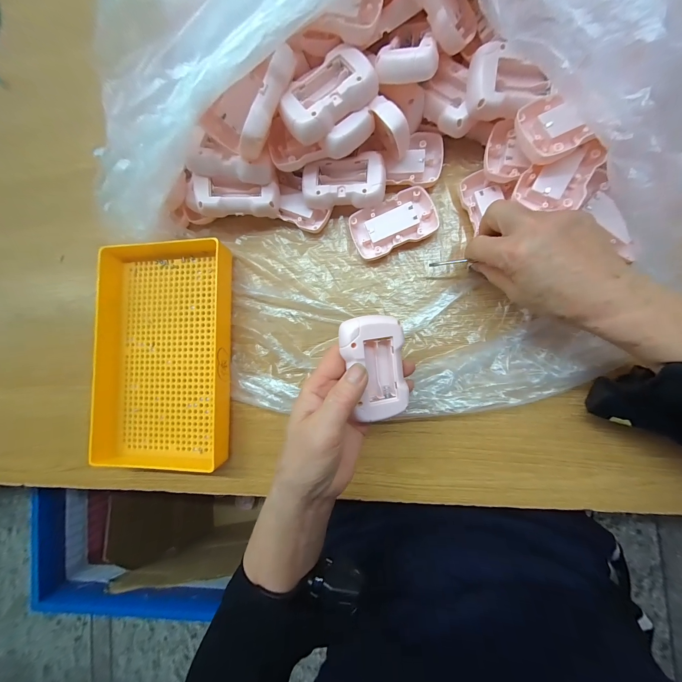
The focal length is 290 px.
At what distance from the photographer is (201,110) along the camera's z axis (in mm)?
249

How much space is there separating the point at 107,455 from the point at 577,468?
0.501 metres

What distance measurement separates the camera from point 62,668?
4.077ft

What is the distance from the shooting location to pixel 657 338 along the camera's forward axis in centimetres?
19.2

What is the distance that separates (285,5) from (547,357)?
1.164 feet

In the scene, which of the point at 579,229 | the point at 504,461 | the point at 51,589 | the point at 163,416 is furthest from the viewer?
the point at 51,589

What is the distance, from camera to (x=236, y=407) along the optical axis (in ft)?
1.084

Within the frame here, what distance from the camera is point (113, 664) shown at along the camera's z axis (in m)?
1.226

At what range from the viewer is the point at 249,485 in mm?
327

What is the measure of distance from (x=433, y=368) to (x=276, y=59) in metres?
0.305

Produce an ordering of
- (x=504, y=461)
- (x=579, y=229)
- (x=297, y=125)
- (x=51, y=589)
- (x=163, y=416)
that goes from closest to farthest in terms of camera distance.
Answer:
(x=579, y=229)
(x=297, y=125)
(x=504, y=461)
(x=163, y=416)
(x=51, y=589)

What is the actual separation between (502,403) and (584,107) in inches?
9.10

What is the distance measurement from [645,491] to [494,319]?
208 millimetres

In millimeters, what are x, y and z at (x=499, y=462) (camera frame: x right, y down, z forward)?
(160, 122, 290)

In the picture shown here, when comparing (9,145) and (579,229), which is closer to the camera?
(579,229)

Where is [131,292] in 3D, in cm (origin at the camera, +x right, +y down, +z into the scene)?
(-25.0, -5.7, 34.4)

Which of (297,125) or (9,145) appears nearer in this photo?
(297,125)

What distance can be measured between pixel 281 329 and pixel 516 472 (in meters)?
0.284

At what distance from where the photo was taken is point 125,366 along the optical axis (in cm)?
34.7

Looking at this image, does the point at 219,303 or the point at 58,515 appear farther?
the point at 58,515

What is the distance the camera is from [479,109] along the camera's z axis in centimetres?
25.6

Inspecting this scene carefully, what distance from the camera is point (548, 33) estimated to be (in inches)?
7.54

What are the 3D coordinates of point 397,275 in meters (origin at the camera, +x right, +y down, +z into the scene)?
(0.061, -0.071, 0.314)
